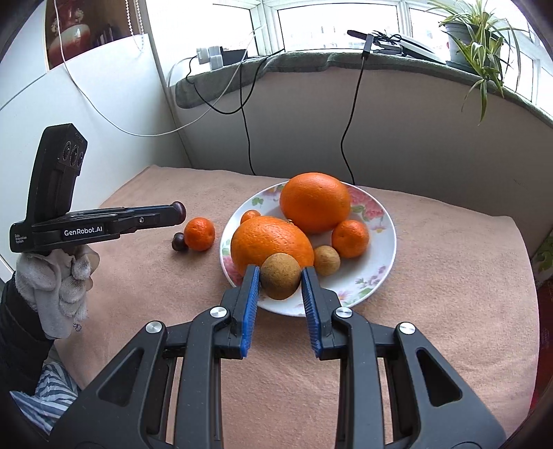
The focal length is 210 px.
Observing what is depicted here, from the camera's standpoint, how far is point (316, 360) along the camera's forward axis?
14.5cm

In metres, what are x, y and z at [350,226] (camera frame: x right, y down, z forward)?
(0.069, 0.008, 0.193)

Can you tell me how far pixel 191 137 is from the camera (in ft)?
1.856

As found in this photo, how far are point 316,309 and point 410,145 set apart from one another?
389mm

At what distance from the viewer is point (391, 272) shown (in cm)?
19.1

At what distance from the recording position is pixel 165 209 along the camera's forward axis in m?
0.182

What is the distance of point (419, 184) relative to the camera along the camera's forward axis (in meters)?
0.375

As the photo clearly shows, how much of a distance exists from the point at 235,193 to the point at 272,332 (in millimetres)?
224

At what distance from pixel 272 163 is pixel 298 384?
0.456 meters

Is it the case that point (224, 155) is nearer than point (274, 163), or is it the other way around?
point (274, 163)

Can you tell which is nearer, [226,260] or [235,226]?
[226,260]

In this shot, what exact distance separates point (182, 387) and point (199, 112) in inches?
23.04

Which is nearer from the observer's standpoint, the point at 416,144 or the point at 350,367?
the point at 350,367

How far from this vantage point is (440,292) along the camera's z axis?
0.159 m

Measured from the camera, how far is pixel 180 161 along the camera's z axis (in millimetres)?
616

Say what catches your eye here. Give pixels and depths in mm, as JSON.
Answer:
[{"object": "plate", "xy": [380, 221], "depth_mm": 207}, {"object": "brown fruit", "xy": [280, 280], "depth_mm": 116}]

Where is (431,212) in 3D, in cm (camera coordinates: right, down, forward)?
(20.9, -0.8, 23.5)

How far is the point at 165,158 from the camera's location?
55.8 cm
